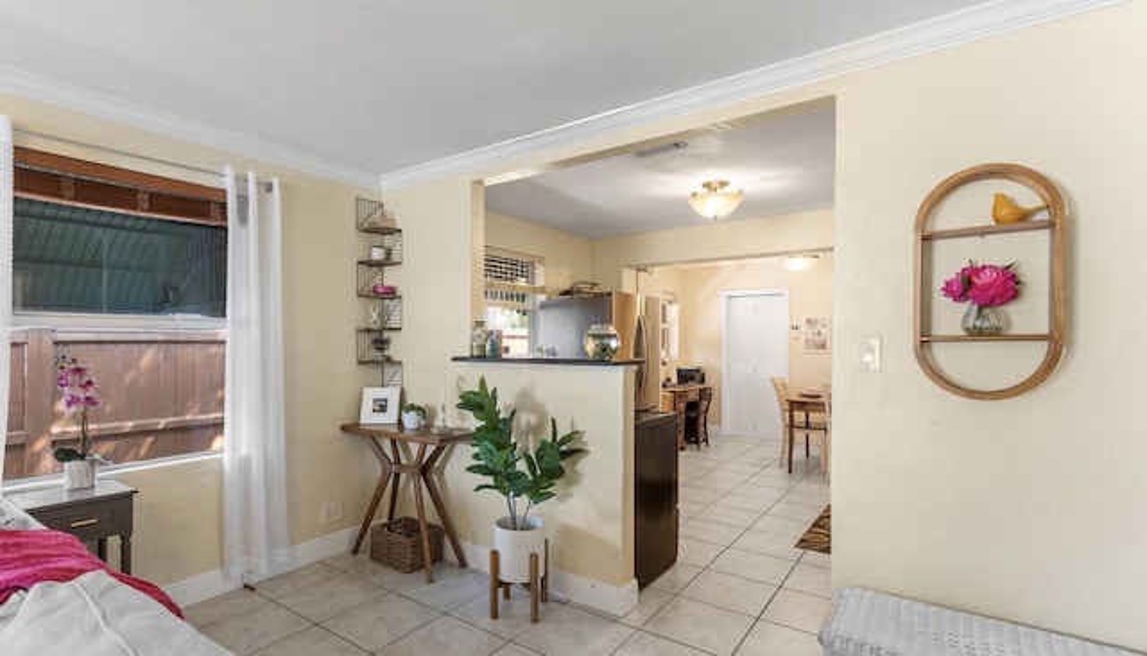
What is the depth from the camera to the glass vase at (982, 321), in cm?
192.0
